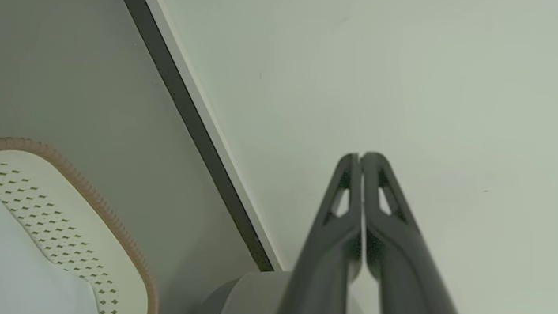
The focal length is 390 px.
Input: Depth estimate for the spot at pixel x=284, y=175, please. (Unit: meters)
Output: roughly 0.864 meters
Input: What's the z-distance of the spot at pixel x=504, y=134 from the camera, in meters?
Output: roughly 0.664 meters
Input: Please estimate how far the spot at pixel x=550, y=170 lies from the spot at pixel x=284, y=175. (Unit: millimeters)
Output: roughly 548 millimeters
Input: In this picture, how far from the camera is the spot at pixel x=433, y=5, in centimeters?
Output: roughly 57.2 centimeters
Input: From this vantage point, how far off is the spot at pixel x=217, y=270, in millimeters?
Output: roughly 895 millimeters
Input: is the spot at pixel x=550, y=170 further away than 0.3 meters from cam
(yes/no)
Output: yes
